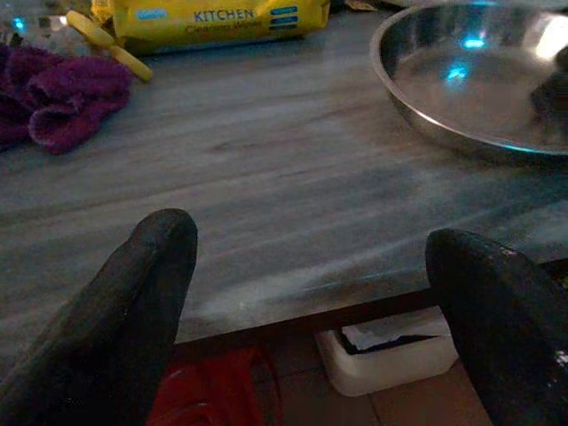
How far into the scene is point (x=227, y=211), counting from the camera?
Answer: Roughly 17.0 cm
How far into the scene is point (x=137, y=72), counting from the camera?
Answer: Roughly 28.3 cm
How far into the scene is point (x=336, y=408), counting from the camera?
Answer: Roughly 77.0 cm
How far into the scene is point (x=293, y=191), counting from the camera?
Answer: Roughly 18.0 cm
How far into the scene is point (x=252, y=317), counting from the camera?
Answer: Roughly 13.1 cm
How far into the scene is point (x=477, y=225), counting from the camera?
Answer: Roughly 15.9 cm
